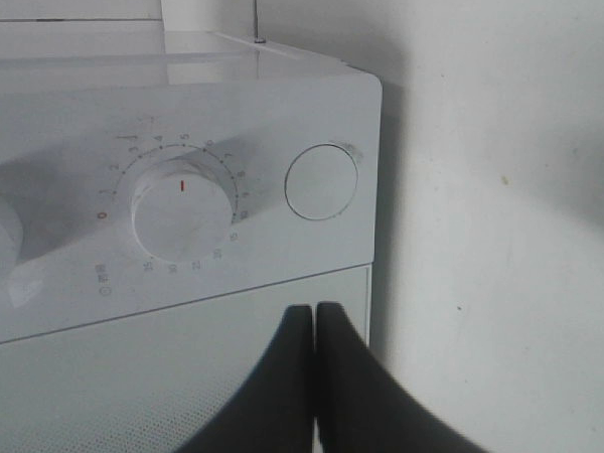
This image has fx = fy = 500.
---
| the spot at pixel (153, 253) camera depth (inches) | 7.4 |
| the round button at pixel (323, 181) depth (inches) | 8.7 |
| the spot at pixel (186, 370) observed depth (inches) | 9.2 |
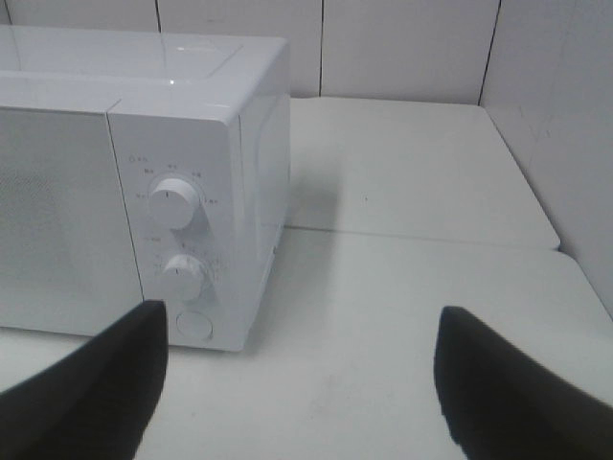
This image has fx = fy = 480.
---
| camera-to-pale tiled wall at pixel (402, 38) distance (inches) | 40.2 |
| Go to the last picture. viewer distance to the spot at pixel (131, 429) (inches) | 3.8 |
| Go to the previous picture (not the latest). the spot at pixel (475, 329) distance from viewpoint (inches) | 7.8 |
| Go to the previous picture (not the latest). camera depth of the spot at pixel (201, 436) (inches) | 2.6 |
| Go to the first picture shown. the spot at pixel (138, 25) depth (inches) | 35.0 |
